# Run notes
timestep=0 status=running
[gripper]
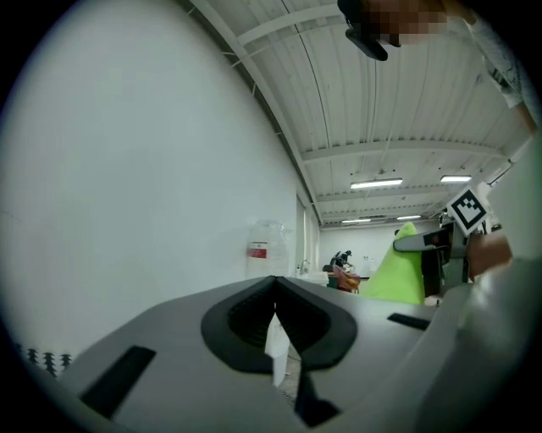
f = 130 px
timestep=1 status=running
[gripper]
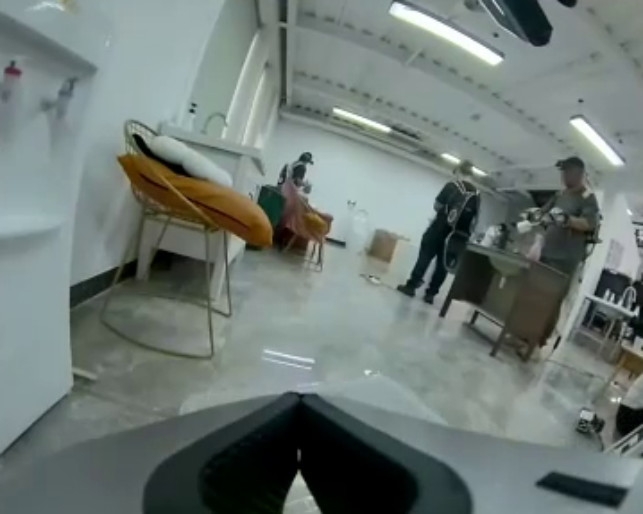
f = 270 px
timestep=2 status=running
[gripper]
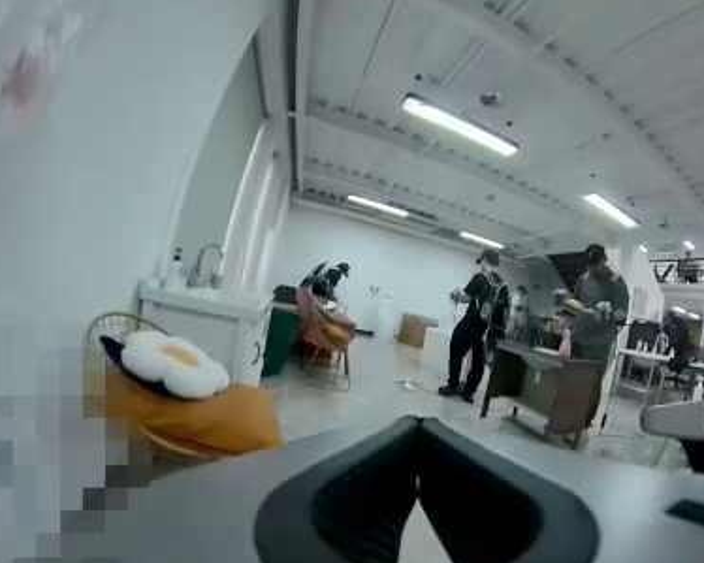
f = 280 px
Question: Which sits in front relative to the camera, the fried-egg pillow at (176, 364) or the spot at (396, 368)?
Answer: the fried-egg pillow at (176, 364)

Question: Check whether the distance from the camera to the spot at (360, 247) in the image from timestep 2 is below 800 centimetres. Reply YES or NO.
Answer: YES

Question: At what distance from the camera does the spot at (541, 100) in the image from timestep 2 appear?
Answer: 189.7 centimetres

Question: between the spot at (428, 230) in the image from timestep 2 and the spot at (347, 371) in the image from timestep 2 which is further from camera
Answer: the spot at (428, 230) in the image from timestep 2

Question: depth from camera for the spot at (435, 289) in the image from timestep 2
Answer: 491.0 centimetres

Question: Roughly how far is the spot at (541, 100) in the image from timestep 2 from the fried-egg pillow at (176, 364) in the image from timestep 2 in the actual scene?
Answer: 300.3 centimetres

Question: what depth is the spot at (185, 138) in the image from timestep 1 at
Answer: 113.0 centimetres

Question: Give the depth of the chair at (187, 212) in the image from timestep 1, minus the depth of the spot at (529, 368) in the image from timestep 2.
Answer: -144.0 centimetres

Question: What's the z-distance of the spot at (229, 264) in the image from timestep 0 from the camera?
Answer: 72.3 centimetres

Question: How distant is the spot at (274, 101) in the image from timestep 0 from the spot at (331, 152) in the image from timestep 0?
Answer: 126.1 centimetres

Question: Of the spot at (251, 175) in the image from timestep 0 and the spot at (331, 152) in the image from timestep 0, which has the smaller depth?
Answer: the spot at (251, 175) in the image from timestep 0

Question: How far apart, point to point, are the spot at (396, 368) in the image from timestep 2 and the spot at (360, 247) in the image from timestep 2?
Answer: 209.7 centimetres

